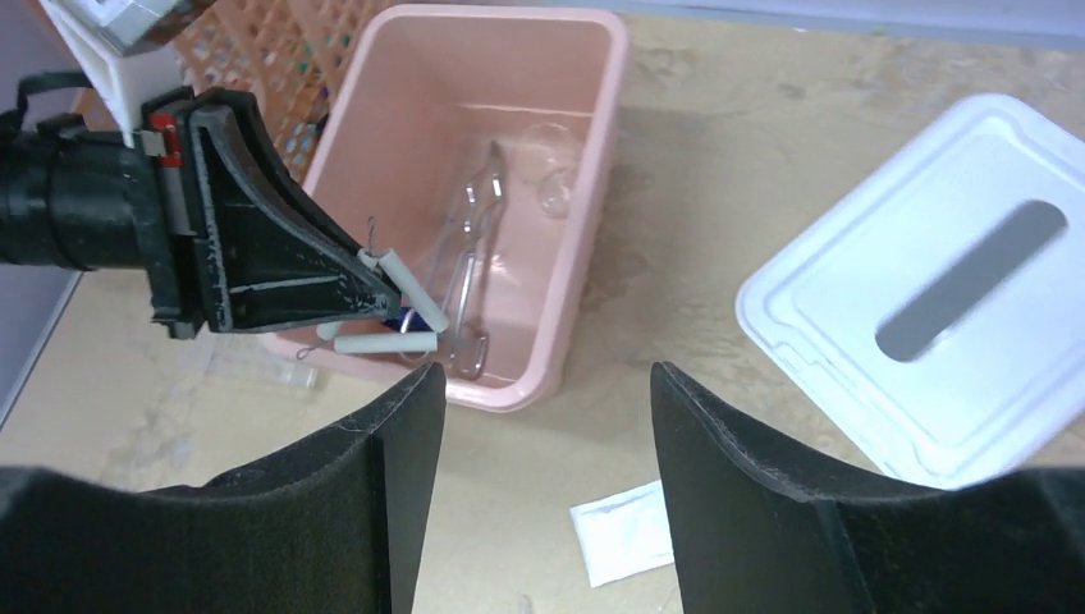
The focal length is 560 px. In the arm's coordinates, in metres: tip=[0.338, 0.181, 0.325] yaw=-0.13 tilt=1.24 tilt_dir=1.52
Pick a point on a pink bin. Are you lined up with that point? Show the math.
Pink bin: at (468, 73)
Going straight down, the gripper lands at: (639, 462)
Offset right in the image ≈ -0.123 m
Offset up in the image ≈ 0.320 m
Image right, in the arm's axes = (cos(yaw), sin(yaw)) = (cos(-0.13), sin(-0.13)) = (0.992, -0.130)
Image up, in the arm's axes = (-sin(yaw), cos(yaw)) = (0.130, 0.992)
Move = offset right × image right + offset up × image up = -0.123 × (0.992, -0.130) + 0.320 × (0.130, 0.992) = (-0.080, 0.333) m
Goal = tip + move = (0.338, 0.181) + (-0.080, 0.333) = (0.258, 0.514) m
Distance to move = √((-0.080)² + 0.333²) = 0.342 m
Lined up (within 0.02 m)? 0.342 ≥ 0.02, so no
